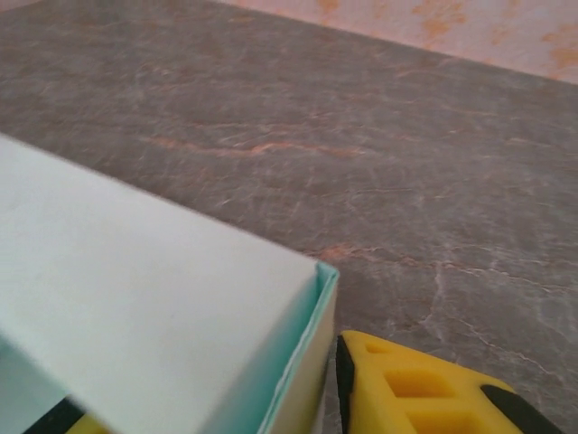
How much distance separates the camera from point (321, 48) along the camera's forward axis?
420mm

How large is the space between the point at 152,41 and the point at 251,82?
16.0 centimetres

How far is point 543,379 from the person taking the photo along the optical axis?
0.17 meters

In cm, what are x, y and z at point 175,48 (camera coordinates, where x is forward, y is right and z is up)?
(40.6, -13.6, 19.2)

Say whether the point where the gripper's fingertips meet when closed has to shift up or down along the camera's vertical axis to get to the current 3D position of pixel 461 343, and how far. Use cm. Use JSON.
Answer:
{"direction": "down", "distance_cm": 3.0}

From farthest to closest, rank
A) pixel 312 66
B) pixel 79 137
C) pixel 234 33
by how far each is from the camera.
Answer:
pixel 234 33 → pixel 312 66 → pixel 79 137

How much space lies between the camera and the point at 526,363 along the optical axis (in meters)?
0.17

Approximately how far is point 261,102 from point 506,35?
0.29 metres

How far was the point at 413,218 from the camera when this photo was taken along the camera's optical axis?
235mm

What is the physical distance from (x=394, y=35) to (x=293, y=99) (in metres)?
0.21

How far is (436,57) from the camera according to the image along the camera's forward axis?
0.42 m

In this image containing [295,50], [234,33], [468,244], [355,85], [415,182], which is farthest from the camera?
[234,33]

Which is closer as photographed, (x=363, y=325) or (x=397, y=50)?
(x=363, y=325)

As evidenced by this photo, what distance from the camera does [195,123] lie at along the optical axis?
302 mm

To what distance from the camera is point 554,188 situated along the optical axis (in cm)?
26.1

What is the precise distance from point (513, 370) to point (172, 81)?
35.6 cm

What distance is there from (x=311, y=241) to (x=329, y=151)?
94mm

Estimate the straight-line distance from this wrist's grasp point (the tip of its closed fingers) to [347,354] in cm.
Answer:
1.9

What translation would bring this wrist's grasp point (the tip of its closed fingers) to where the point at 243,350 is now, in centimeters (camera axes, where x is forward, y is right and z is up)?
(-2.1, -1.1, 0.7)

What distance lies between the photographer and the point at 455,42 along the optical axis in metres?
0.42

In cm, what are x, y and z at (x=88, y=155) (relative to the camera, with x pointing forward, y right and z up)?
(26.8, -15.6, 4.5)

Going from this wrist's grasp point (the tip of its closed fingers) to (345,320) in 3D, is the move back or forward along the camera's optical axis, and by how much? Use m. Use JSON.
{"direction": "forward", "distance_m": 0.090}

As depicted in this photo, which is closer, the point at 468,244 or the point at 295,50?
the point at 468,244

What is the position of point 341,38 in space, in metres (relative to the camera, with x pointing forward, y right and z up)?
(0.444, 0.062, 0.222)

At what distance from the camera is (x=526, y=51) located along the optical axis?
39.1 centimetres

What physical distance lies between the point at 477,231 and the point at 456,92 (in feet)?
0.63

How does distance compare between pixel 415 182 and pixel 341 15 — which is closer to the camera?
pixel 415 182
